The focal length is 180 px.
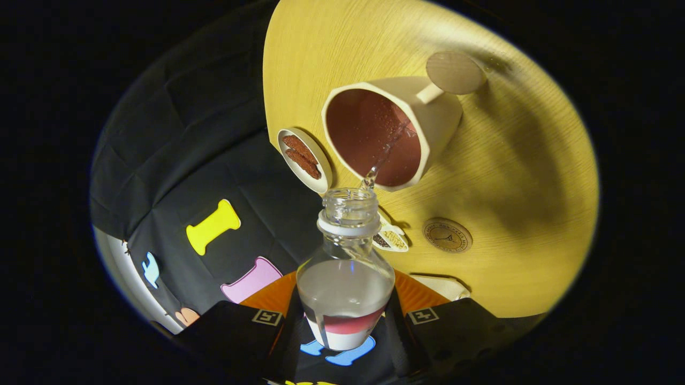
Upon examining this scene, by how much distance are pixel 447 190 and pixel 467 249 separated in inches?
5.81

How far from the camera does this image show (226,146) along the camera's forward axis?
0.714 metres

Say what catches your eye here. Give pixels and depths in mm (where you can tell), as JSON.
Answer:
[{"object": "cup", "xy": [390, 131]}, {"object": "thin stream", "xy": [382, 155]}, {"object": "round wooden coaster", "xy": [447, 235], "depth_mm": 264}, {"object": "small pale packet", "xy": [392, 239], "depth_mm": 392}, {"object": "small white dish", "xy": [305, 160], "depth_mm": 436}, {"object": "bottle", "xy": [345, 289], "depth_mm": 82}]

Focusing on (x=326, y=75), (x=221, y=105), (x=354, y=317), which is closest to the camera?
(x=354, y=317)

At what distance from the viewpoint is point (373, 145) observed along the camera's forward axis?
138 mm

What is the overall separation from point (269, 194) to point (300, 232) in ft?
0.769

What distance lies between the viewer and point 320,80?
21.4 centimetres

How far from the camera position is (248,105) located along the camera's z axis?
0.636m

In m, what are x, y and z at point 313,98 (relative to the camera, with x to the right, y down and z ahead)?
(-0.058, -0.209, 0.261)

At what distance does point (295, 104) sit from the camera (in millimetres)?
312

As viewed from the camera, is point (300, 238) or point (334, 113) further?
point (300, 238)

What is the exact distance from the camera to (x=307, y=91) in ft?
0.840

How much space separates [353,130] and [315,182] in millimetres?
380

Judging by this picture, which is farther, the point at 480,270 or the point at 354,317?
the point at 480,270

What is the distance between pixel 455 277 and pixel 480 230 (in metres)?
0.223

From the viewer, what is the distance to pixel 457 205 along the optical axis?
210 millimetres

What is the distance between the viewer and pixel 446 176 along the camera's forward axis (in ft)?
0.641

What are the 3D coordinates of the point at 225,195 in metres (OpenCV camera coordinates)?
(-0.561, -0.019, 0.679)
